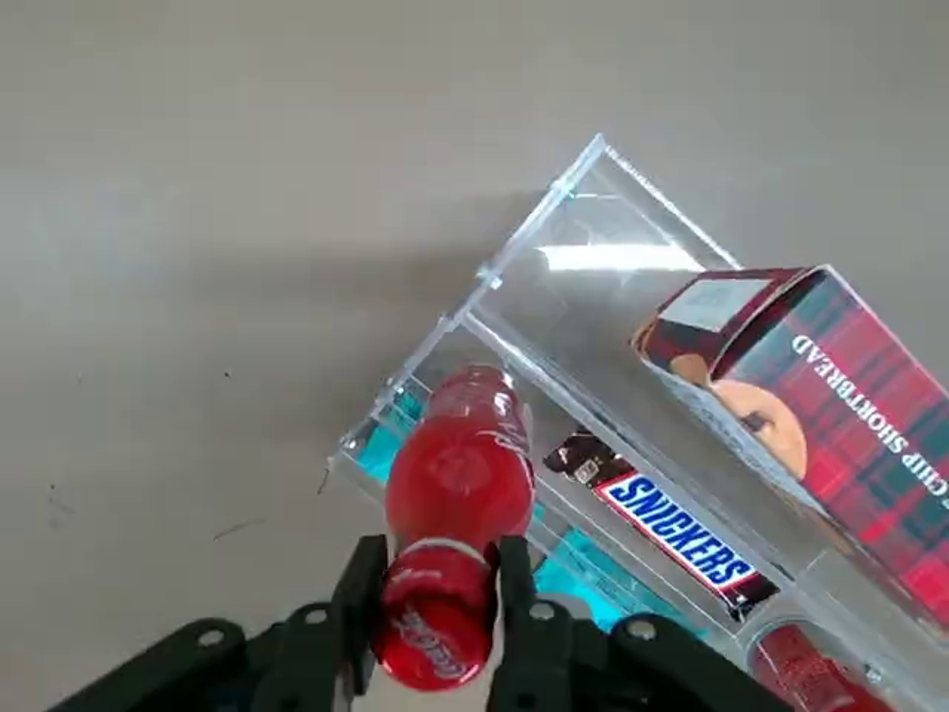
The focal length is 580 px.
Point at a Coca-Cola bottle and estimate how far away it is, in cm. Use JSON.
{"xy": [452, 505], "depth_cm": 16.0}
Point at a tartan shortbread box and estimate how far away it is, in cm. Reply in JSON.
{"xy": [807, 401], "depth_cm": 13.8}
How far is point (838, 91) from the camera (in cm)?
33.9
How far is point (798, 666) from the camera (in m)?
0.289
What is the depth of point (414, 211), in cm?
35.9
